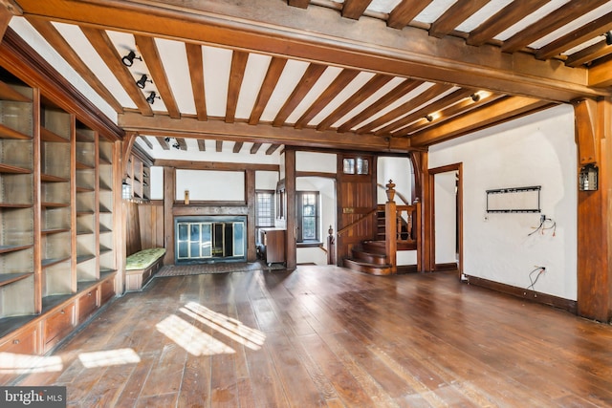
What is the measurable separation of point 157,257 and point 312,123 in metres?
3.98

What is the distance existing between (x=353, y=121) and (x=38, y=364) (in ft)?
15.5

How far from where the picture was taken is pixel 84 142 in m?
3.64

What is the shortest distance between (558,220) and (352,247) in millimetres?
3820

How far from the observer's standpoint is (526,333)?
292cm

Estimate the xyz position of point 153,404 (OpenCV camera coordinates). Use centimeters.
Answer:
(-99, 130, 185)

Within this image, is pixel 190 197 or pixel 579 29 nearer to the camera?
pixel 579 29

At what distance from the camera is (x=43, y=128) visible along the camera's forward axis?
8.59 feet

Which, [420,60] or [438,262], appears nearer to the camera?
[420,60]

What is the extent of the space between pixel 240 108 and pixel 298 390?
3667mm

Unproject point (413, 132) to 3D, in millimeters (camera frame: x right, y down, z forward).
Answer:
(2121, -1414, 5645)

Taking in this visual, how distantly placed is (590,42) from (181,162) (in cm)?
723

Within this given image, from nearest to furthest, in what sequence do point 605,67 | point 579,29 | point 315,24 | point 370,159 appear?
point 315,24 < point 579,29 < point 605,67 < point 370,159

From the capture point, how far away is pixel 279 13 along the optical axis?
1.97 metres

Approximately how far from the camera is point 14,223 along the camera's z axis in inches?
95.4

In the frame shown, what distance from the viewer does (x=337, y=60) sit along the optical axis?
2332mm

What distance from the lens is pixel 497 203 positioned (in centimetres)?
458

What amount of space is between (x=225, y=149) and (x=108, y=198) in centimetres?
340

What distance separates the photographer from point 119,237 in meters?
4.30

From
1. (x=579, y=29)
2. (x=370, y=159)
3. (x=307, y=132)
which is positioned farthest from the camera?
(x=370, y=159)

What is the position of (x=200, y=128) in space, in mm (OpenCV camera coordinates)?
(-1725, -1233, 4672)

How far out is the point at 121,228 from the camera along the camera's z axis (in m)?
4.34
